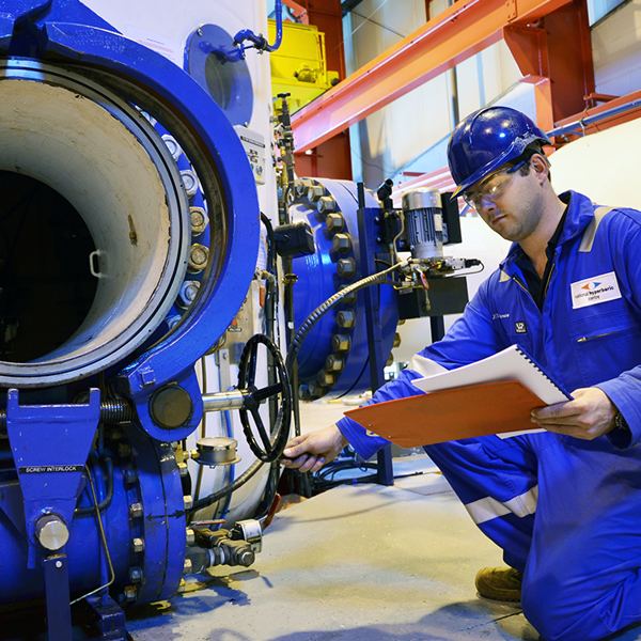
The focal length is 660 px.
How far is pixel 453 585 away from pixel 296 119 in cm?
674

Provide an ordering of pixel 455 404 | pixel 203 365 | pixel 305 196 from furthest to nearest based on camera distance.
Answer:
pixel 305 196
pixel 203 365
pixel 455 404

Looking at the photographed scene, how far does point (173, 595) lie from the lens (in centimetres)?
145

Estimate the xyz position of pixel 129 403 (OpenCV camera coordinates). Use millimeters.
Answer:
(-376, 163, 1296)

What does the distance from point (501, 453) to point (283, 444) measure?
0.53m

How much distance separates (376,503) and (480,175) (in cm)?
139

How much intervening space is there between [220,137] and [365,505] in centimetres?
155

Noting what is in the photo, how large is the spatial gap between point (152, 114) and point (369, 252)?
5.58 feet

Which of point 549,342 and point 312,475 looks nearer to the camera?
point 549,342

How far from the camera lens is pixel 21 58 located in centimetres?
119

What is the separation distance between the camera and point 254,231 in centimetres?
139

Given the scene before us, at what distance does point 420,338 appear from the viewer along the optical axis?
377 cm

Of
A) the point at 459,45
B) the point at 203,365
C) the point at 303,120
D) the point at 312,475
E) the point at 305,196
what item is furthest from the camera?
the point at 303,120

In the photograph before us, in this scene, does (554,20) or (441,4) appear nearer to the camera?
(554,20)

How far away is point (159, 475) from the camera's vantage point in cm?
137

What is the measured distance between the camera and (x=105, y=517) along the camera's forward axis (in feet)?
4.32

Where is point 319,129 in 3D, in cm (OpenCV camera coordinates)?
(-1, -213, 733)

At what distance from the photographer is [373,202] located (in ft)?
10.6

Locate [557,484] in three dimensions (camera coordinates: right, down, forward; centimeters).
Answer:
(51, 35, 140)

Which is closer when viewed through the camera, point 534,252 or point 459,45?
point 534,252

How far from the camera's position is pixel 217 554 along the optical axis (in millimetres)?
1574

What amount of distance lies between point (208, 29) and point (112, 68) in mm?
760

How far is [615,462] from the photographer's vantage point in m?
1.34
